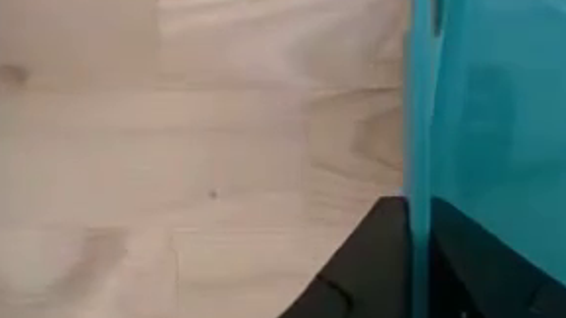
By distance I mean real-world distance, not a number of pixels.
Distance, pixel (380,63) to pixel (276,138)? Estimated: 4.3 centimetres.
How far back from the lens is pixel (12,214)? Its depth is about 23.5 centimetres.
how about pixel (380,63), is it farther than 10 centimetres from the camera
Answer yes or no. Yes.
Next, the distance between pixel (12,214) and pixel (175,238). The distance is about 5.9 centimetres.
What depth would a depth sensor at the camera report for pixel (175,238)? Approximately 22.7 centimetres.
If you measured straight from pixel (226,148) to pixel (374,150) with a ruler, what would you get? I get 5.0 centimetres.
